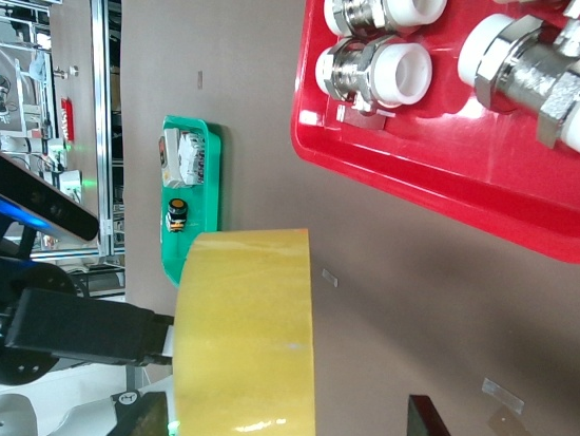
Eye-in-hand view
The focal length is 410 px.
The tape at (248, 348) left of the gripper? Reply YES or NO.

YES

